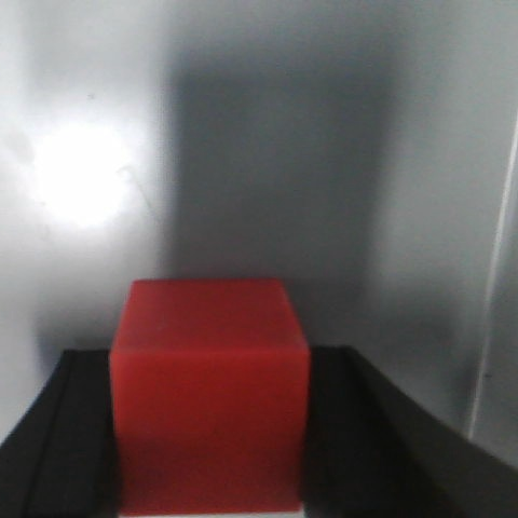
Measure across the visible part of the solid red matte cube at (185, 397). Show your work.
True span ~ 3.3 cm
Edges: (114, 398), (307, 396)
Span in pixels = sqrt((307 - 114)**2 + (398 - 396)**2) = 193 px
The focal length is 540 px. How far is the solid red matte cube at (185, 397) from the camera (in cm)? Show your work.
Depth = focal length * true span / span in pixels = 540 * 3.3 / 193 = 9.2 cm
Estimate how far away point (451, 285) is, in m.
0.127
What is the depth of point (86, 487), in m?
0.076
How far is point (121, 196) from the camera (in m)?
0.120
